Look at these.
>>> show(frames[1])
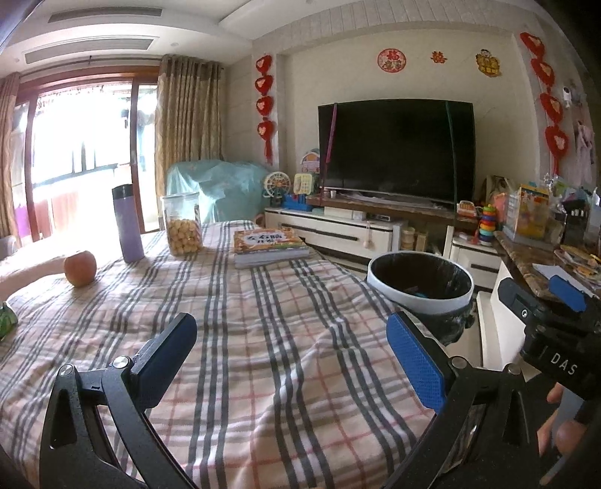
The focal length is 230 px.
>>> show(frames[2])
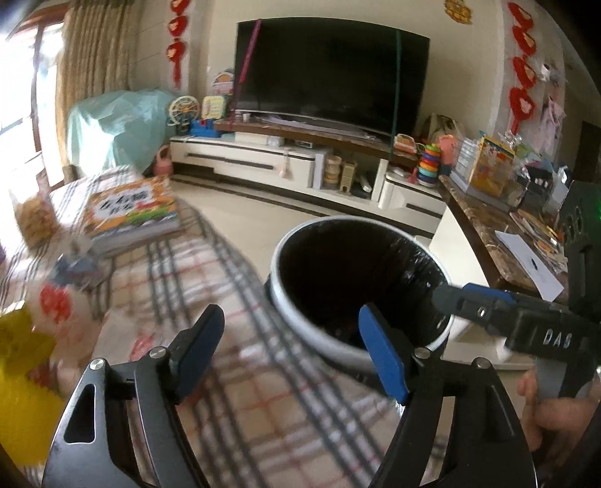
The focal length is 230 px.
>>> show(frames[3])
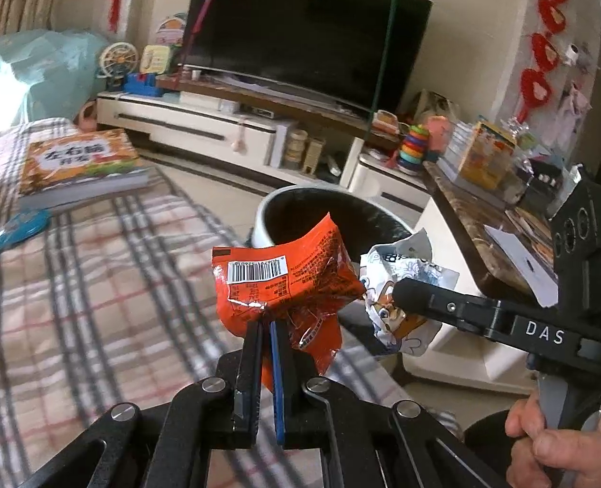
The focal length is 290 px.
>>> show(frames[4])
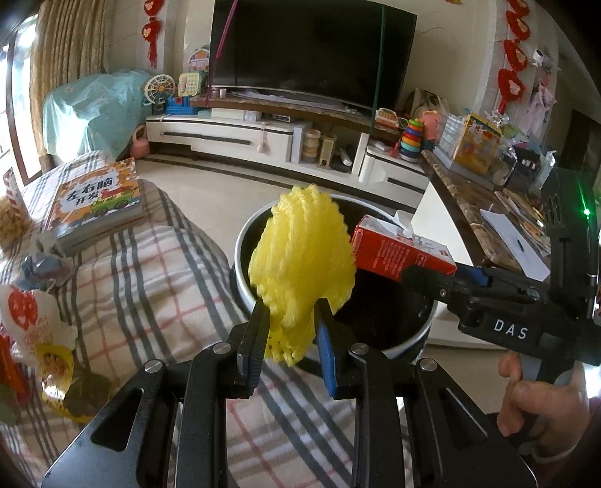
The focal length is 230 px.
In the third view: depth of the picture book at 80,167 266 mm
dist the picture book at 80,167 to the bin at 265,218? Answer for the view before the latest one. 232 mm
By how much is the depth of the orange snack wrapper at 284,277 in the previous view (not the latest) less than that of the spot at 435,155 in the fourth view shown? 645 mm
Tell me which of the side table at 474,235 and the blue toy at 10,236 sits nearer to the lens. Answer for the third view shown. The blue toy
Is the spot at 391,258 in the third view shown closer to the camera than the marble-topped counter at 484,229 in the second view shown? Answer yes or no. Yes
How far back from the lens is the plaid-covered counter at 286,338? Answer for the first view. 260 mm
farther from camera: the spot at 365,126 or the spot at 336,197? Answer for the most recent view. The spot at 365,126
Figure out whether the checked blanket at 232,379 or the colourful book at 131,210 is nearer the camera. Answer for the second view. The checked blanket
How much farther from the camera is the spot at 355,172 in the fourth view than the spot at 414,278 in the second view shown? 981 mm
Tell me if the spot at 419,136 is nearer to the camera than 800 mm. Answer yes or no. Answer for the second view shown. No
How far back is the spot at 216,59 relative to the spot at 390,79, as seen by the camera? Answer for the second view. 415 mm
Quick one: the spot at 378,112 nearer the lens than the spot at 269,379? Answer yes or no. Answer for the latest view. No
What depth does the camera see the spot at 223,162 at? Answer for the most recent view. 1409 mm
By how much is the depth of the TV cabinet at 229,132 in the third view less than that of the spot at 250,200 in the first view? 680 mm
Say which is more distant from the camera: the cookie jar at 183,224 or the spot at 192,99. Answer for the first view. The spot at 192,99
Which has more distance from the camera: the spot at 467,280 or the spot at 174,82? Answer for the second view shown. The spot at 174,82
